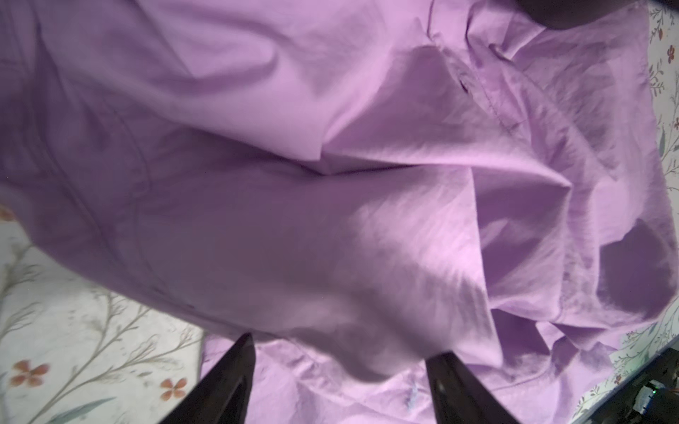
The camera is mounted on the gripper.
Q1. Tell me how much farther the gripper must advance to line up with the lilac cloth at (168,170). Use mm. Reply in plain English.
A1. The approach-axis offset between the TCP and the lilac cloth at (168,170) is 43 millimetres.

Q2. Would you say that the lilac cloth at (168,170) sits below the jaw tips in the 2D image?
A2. No.

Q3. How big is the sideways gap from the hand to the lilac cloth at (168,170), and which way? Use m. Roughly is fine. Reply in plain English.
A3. The left/right gap between the gripper fingers and the lilac cloth at (168,170) measures 0.08 metres left.

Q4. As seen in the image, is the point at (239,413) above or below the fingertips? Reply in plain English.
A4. In the image, the point at (239,413) is below the fingertips.

